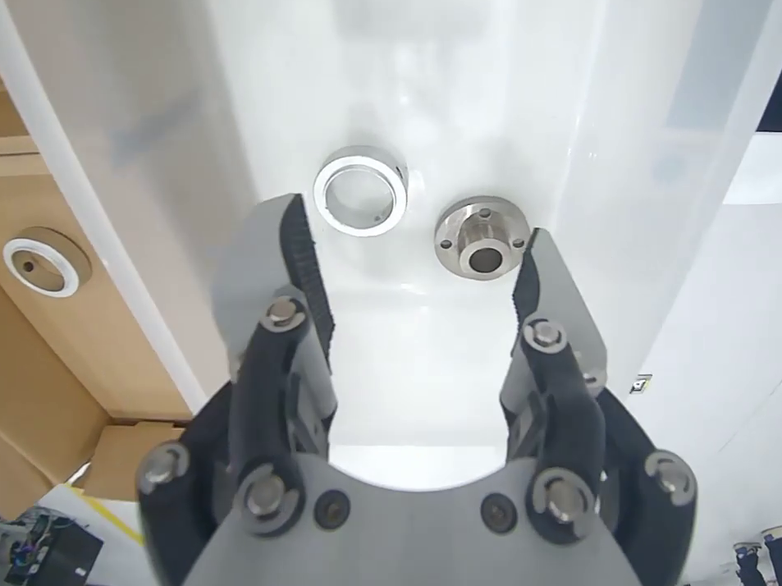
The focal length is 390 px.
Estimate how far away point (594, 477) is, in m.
0.063
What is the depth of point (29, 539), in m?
2.437
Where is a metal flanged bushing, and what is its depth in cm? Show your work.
Location: (483, 235)
Endpoints: (473, 278), (490, 197)
Size in pixels = sqrt((490 - 473)**2 + (278 - 197)**2) = 83 px
Real size ~ 4.6 cm
Depth = focal length * real size / size in pixels = 390 * 4.6 / 83 = 21.6 cm
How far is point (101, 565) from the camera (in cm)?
309.7
